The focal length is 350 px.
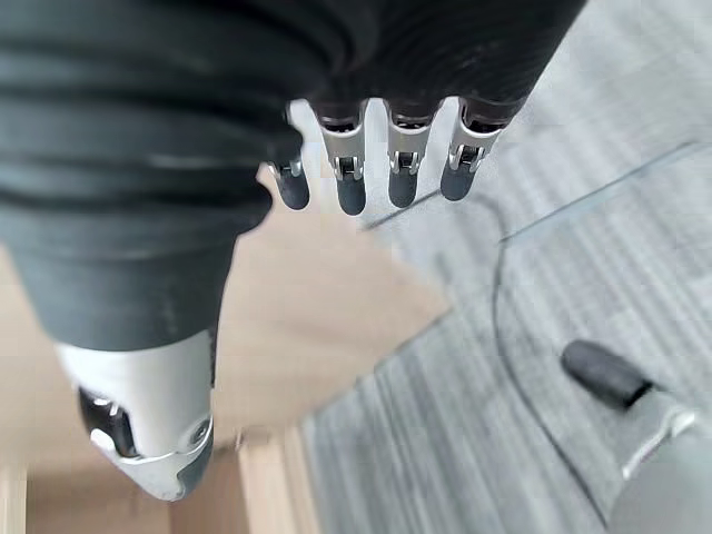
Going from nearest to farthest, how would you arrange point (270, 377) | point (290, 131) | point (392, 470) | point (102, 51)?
point (102, 51)
point (290, 131)
point (270, 377)
point (392, 470)

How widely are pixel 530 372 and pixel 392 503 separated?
333 millimetres

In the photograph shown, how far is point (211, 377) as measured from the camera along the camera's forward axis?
0.07 metres

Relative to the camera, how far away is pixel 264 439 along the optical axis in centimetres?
71.1

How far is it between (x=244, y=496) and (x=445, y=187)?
0.74m

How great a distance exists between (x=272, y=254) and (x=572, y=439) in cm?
53.1

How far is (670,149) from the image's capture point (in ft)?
1.90

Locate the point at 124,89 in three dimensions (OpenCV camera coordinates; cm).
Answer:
(-2.3, -2.0, 3.7)

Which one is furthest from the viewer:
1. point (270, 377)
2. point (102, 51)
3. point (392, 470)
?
point (392, 470)

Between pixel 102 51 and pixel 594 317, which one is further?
pixel 594 317

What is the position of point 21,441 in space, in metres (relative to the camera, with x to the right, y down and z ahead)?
(-0.339, 0.168, 0.369)

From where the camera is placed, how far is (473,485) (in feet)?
1.87

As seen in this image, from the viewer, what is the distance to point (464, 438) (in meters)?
0.59

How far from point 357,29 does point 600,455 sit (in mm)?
655

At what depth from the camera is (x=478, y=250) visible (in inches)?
26.49

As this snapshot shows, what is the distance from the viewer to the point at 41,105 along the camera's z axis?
0.116ft

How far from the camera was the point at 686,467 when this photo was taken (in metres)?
0.25

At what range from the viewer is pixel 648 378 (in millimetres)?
505

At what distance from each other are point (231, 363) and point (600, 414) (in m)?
0.54

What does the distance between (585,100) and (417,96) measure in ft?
2.61

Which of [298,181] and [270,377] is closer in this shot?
[298,181]

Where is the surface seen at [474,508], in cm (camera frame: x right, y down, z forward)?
(21.6, 36.0, 56.0)

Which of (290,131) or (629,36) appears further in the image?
(629,36)
